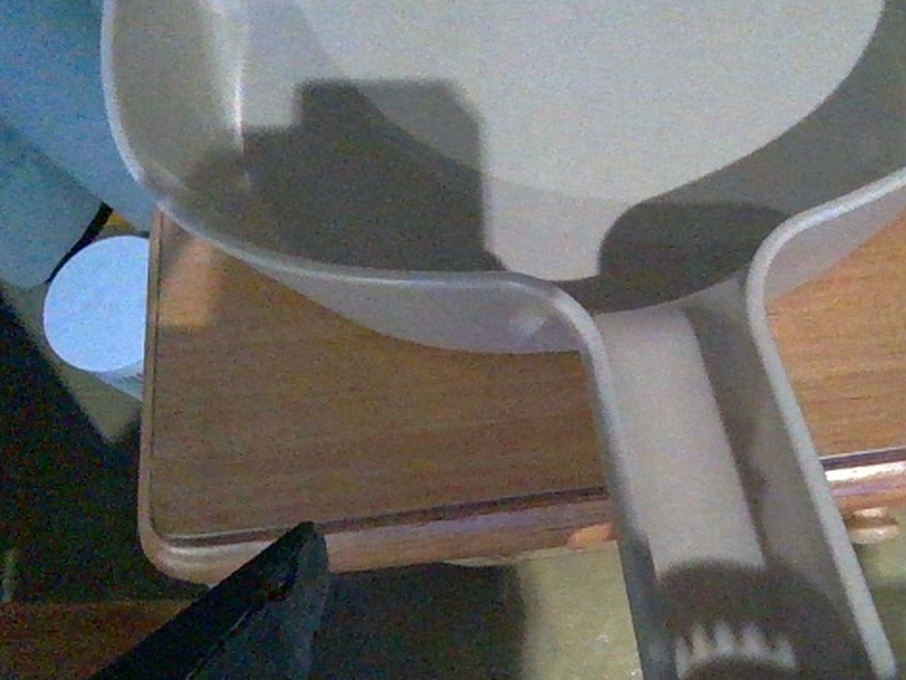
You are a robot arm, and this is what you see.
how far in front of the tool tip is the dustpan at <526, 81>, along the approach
The dustpan at <526, 81> is 158 millimetres ahead.
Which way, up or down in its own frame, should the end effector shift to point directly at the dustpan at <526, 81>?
It's up in the gripper's frame.
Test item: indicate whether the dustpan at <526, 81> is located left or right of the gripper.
Left, judging by the image.
